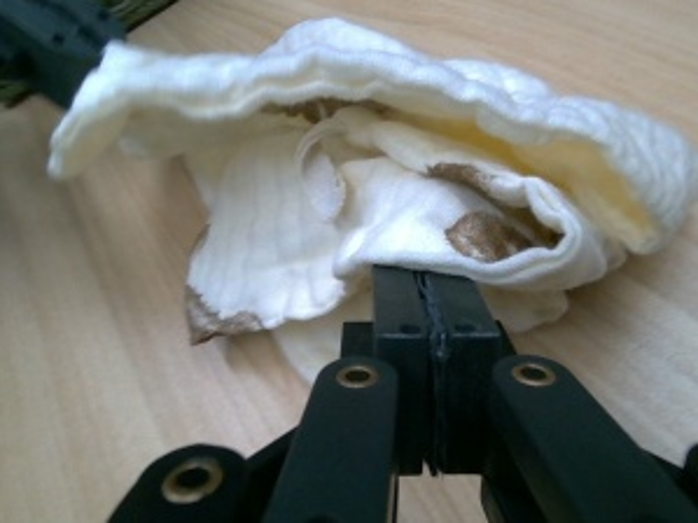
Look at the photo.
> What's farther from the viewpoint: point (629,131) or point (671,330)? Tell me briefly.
Depth comparison of point (629,131) and point (671,330): the farther is point (671,330).
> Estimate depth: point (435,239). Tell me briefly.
The range from the camera to point (435,239) is 9.5 centimetres.
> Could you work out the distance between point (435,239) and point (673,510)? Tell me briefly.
In the real scene, point (435,239) and point (673,510) are separated by 5.8 centimetres, point to point.
